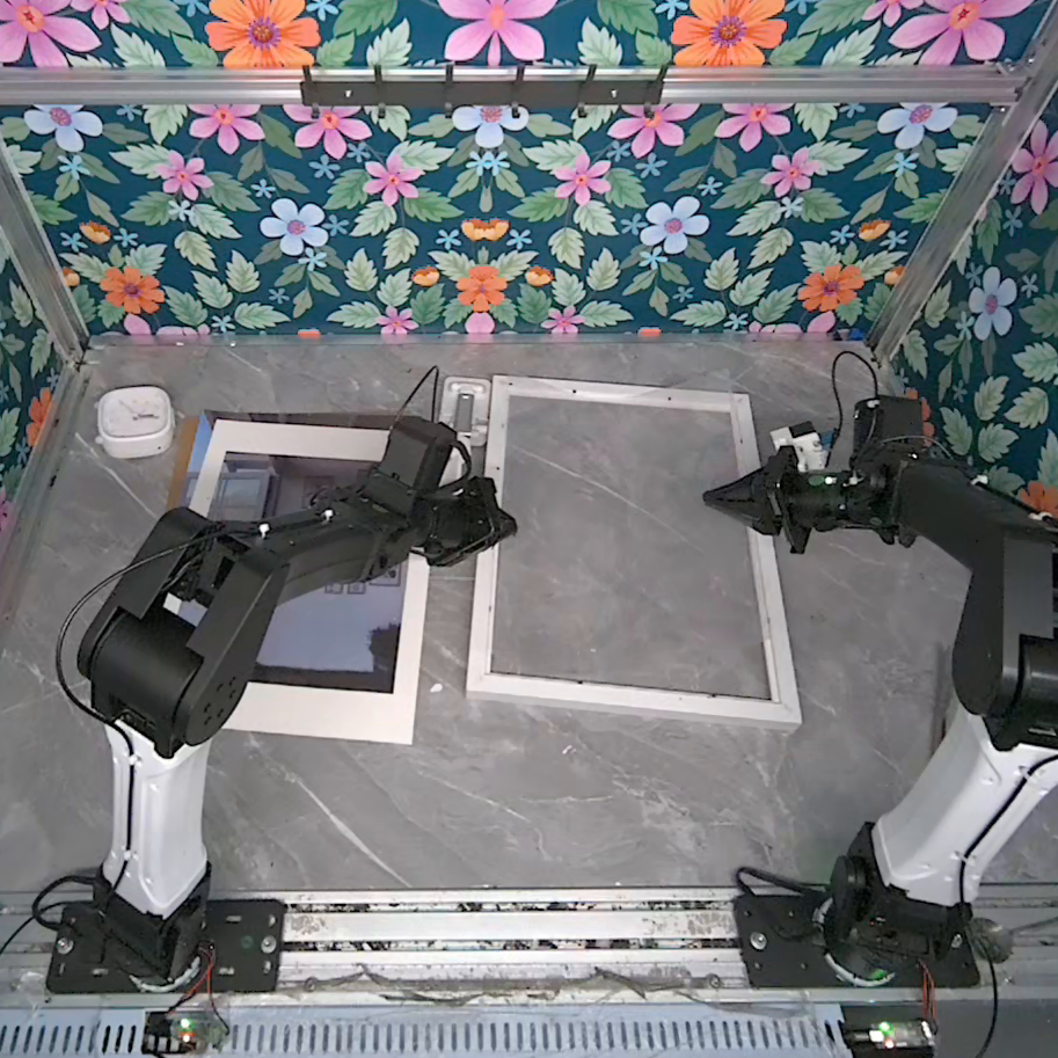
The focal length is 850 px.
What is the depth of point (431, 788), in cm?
84.2
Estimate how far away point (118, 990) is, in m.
0.728
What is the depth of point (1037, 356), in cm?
96.1
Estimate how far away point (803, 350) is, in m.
1.222
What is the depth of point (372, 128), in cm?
100.7
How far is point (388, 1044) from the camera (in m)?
0.710
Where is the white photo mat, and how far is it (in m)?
(374, 717), 0.901 m
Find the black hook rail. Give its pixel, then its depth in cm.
(378, 93), 93.8 cm
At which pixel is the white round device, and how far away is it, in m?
(135, 420), 1.089 m
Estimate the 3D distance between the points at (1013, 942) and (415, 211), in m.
0.978
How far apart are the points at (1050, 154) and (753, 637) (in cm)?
62.6
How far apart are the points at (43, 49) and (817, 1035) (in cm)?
120.2
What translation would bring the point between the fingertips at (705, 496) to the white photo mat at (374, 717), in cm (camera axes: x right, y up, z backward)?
-36.5, -23.1, 4.7
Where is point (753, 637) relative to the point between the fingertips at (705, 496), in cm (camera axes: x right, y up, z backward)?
4.9, -15.4, 1.5
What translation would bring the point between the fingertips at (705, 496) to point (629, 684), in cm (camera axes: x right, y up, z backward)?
-9.2, -19.9, 3.3
